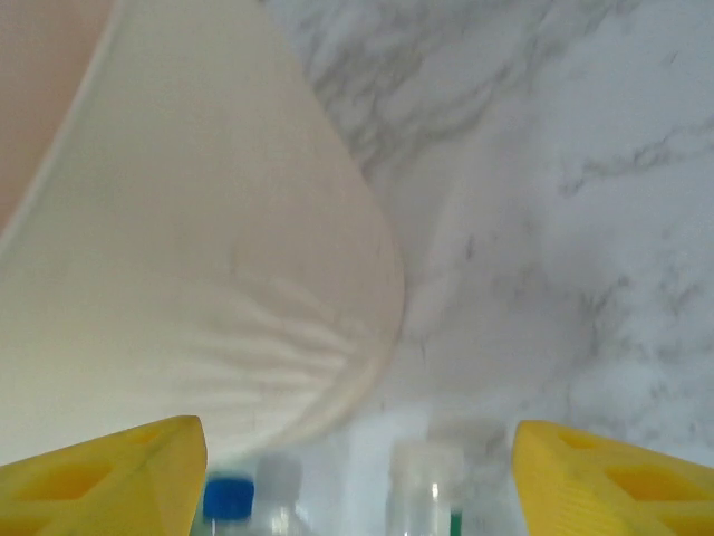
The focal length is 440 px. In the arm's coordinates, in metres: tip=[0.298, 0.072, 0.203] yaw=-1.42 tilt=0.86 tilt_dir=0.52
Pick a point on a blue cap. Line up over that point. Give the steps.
Blue cap: at (229, 497)
Spot straight below the gripper: (484, 438)
Error right in the picture ≈ -0.148 m
Error up in the picture ≈ -0.035 m
Picture right, in the arm's axes = (cos(yaw), sin(yaw)) = (cos(-1.42), sin(-1.42)) = (0.150, -0.989)
Picture up, in the arm's axes = (-sin(yaw), cos(yaw)) = (0.989, 0.150)
Move = error right * picture right + error up * picture up = -0.148 * (0.150, -0.989) + (-0.035) * (0.989, 0.150) = (-0.057, 0.141) m
Goal = tip + move = (0.298, 0.072) + (-0.057, 0.141) = (0.241, 0.213) m
Length of the move = sqrt((-0.057)^2 + 0.141^2) = 0.152 m
Already lined up (within 0.02 m)? 0.152 >= 0.02, so no
